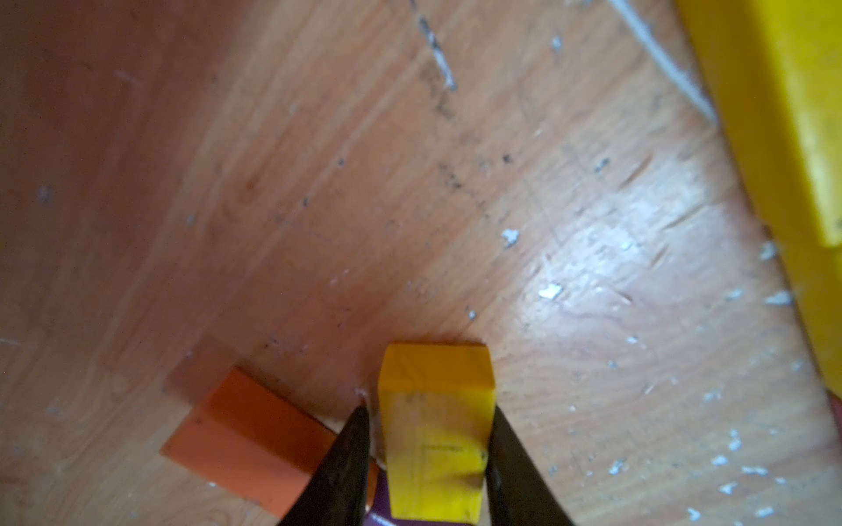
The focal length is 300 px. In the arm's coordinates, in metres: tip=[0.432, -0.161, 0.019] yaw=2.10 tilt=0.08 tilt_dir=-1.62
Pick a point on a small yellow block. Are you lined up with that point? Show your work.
Small yellow block: pixel (437, 391)
Spot straight below the gripper: (426, 420)
Gap right in the image ≈ 0.004 m
Gap up in the image ≈ 0.028 m
Image right, in the arm's axes = (cos(yaw), sin(yaw)) = (cos(2.10), sin(2.10)) = (-0.505, 0.863)
Image up, in the arm's axes = (-sin(yaw), cos(yaw)) = (-0.863, -0.505)
Move = gap right * image right + gap up * image up = 0.004 * (-0.505, 0.863) + 0.028 * (-0.863, -0.505) = (-0.026, -0.011) m
Goal = tip + move = (0.432, -0.161) + (-0.026, -0.011) = (0.406, -0.172) m
Distance to move = sqrt((-0.026)^2 + (-0.011)^2) = 0.028 m
Lined up (within 0.02 m)? 0.028 >= 0.02, so no
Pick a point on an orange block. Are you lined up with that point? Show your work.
Orange block: pixel (244, 441)
Spot straight below the gripper: (426, 420)
Gap right in the image ≈ -0.049 m
Gap up in the image ≈ 0.007 m (as if seen from straight overhead; perspective puts the point's pixel below the landing spot)
Image right, in the arm's axes = (cos(yaw), sin(yaw)) = (cos(2.10), sin(2.10)) = (-0.505, 0.863)
Image up, in the arm's axes = (-sin(yaw), cos(yaw)) = (-0.863, -0.505)
Move = gap right * image right + gap up * image up = -0.049 * (-0.505, 0.863) + 0.007 * (-0.863, -0.505) = (0.019, -0.046) m
Goal = tip + move = (0.432, -0.161) + (0.019, -0.046) = (0.451, -0.207) m
Distance to move = sqrt(0.019^2 + (-0.046)^2) = 0.050 m
Lined up (within 0.02 m)? 0.050 >= 0.02, so no
